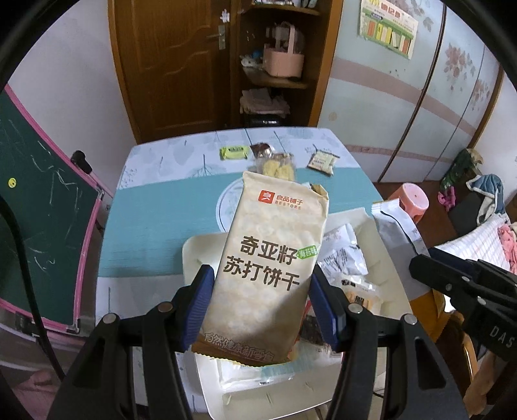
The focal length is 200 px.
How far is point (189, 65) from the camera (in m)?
1.025
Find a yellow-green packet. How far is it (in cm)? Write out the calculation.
Position in the image: (232, 152)
Edges: (219, 153), (249, 152)
Apparent size = √((249 - 219)² + (153 - 152)²) = 30 px
True size ≈ 7.6 cm
Depth = focal length × true size / apparent size = 200 × 7.6 / 30 = 50.7 cm
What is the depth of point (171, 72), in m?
1.035
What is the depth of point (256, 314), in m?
0.103
